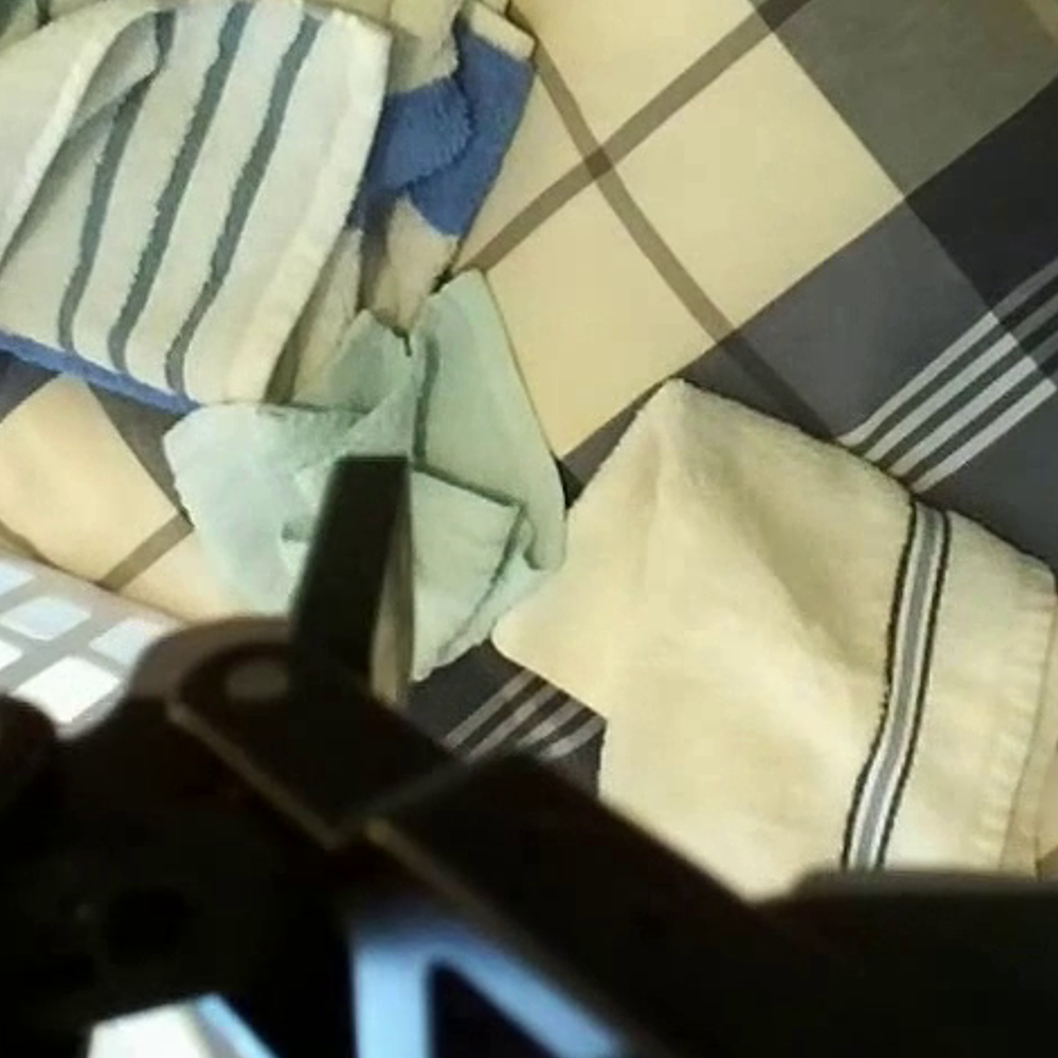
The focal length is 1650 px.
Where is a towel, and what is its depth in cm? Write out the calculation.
Pixel: (825, 651)
Endpoints: (570, 528), (1036, 819)
Apparent size = sqrt((1036 - 570)^2 + (819 - 528)^2) = 549 px
Real size: about 20.0 cm
Distance = focal length * real size / apparent size = 1650 * 20.0 / 549 = 60.1 cm
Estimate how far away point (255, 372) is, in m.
0.59
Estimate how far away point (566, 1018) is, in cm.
8.0
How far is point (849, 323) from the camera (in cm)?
59.4
